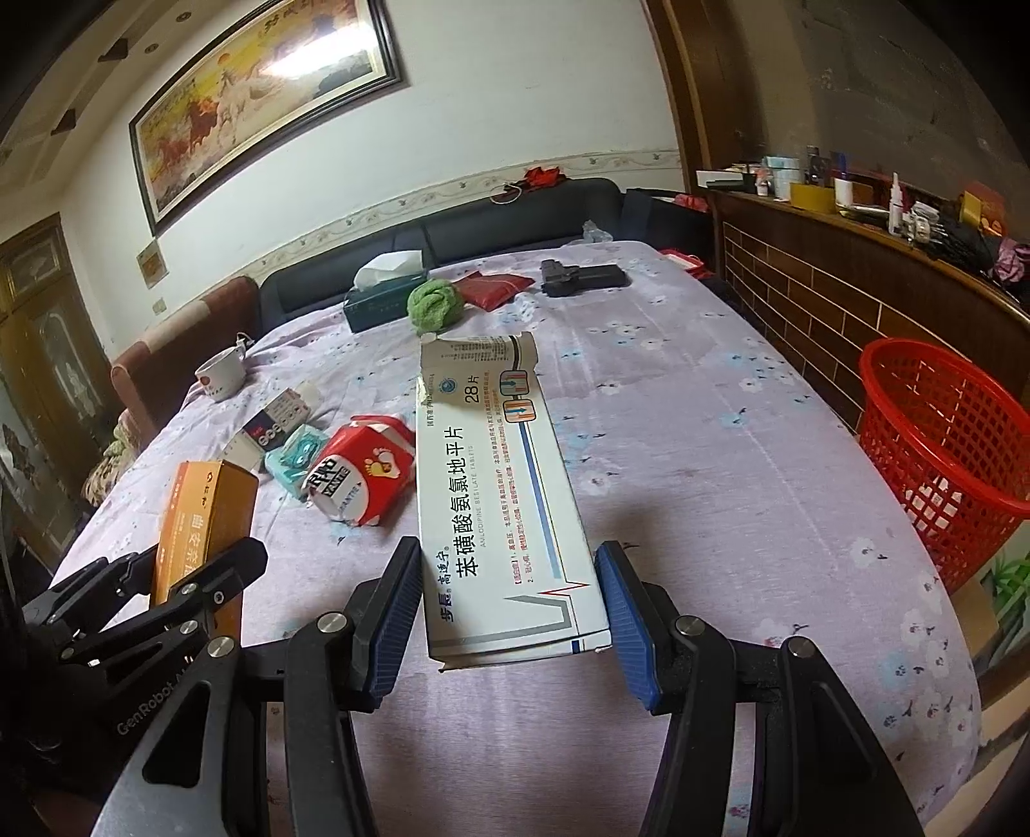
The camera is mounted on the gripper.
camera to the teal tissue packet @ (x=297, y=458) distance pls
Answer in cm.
29.6cm

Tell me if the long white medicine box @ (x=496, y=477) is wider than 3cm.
Yes

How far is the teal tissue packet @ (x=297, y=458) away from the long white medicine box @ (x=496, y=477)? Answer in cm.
24.0cm

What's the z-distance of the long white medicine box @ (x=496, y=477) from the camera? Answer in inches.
5.0in

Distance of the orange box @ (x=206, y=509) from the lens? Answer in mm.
128mm

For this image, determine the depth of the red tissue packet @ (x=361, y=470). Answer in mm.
239mm

